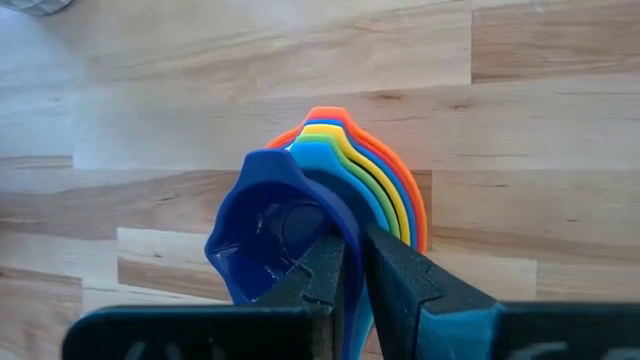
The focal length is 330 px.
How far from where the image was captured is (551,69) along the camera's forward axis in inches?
6.06

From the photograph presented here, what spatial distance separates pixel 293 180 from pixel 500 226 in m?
0.12

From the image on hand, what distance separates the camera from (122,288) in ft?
0.81

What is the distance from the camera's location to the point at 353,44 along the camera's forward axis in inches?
7.27

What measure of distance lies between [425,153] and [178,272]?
187 millimetres

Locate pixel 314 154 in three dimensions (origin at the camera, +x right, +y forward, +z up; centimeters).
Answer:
(-0.4, 11.6, 0.9)

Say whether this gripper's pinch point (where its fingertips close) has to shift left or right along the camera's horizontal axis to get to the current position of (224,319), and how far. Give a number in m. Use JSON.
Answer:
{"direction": "left", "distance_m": 0.021}

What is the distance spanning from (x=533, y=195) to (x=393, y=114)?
81mm

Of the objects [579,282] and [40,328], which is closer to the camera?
[579,282]

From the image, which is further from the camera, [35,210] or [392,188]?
[35,210]

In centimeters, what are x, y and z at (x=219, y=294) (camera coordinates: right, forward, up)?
(-7.3, 21.9, -7.7)

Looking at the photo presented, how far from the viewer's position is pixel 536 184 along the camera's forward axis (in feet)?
0.52

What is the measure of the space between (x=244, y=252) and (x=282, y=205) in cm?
2.4

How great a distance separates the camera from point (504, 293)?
0.16m

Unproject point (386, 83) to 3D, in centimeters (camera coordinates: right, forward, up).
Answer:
(3.3, 17.9, 5.4)

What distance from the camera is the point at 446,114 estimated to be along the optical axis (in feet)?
0.56

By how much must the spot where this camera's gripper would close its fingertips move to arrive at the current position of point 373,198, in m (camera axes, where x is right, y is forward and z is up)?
(0.006, 0.001, 0.013)

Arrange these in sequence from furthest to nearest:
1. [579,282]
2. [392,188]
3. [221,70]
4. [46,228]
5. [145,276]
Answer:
[46,228], [145,276], [221,70], [579,282], [392,188]

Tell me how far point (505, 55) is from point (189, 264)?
232 mm

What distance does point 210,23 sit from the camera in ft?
0.71

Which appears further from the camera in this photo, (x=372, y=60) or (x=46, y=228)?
(x=46, y=228)

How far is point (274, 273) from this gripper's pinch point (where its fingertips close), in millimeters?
38

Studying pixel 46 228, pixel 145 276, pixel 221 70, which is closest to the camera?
pixel 221 70

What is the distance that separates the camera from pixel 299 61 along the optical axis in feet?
0.64

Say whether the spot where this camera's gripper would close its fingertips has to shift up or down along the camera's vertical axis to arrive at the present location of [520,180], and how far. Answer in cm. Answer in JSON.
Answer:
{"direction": "up", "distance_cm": 1.9}

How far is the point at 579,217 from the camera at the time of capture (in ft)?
0.50

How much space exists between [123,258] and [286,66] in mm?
191
